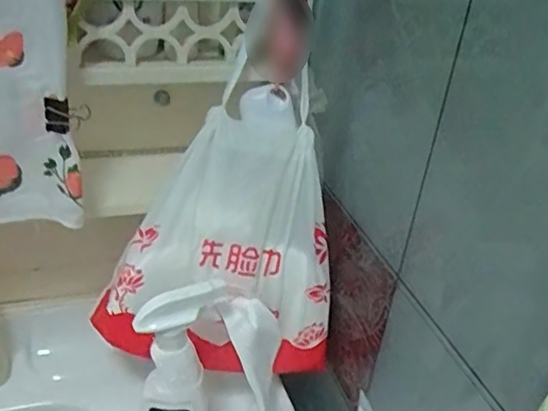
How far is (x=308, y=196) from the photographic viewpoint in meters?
0.634

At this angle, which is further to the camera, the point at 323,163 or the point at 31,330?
the point at 31,330

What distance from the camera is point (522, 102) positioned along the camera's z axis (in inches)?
28.67

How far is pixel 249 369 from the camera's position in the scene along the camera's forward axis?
63.5 centimetres

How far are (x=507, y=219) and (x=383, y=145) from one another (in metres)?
0.209

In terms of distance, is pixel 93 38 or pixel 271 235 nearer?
pixel 93 38

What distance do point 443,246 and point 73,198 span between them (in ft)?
1.443

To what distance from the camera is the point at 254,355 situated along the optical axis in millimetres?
628

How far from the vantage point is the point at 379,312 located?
59.1 centimetres

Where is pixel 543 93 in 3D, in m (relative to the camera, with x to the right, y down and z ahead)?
(0.339, -0.141, 0.736)

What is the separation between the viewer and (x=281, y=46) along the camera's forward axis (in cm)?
61.8

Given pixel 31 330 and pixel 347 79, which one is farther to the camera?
pixel 31 330

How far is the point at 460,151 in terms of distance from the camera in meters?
0.703

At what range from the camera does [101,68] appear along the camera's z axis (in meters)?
0.577

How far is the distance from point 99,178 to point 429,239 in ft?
1.331

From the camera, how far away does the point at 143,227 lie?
62.1 cm

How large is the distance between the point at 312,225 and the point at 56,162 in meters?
0.271

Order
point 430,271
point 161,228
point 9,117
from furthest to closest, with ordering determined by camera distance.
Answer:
point 430,271
point 161,228
point 9,117

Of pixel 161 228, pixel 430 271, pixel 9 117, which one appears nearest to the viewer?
pixel 9 117

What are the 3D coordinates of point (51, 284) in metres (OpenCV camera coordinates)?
(-0.299, 0.106, 0.785)

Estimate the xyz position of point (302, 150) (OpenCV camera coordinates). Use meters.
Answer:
(0.030, -0.059, 0.629)

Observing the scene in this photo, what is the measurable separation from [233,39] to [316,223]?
215mm

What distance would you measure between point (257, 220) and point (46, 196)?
0.699ft
